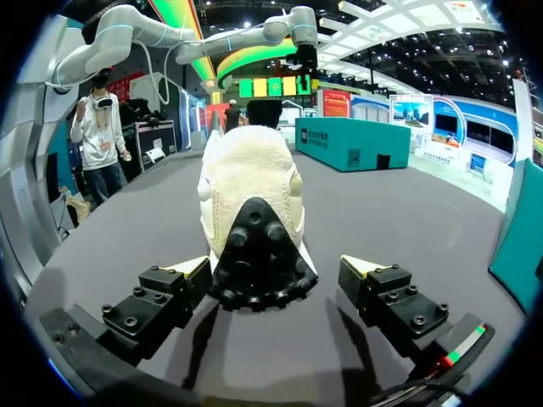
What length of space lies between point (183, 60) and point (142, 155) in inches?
60.63

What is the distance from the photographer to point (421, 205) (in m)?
0.252

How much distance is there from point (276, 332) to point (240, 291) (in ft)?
0.131

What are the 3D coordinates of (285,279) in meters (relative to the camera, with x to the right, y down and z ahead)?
(0.007, 0.059, 0.116)

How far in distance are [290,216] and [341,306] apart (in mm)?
84

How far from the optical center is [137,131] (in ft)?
4.733

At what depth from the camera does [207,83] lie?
6.073 metres

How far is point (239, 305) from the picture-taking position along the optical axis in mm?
117

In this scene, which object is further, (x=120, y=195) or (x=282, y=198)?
(x=120, y=195)

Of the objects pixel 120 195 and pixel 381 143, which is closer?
pixel 120 195

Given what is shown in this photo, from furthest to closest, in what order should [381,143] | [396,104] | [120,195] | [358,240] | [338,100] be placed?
[338,100]
[396,104]
[381,143]
[120,195]
[358,240]

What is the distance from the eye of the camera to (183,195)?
0.328m

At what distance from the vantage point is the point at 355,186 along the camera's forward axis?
346 millimetres

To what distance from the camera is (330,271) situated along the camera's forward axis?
0.491ft

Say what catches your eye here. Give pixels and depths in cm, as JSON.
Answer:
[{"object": "shoe", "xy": [252, 191], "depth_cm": 10.8}]

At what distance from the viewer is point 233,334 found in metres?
0.094

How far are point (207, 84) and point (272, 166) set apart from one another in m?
8.057

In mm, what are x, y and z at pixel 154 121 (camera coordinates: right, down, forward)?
(-1535, -933, 1777)
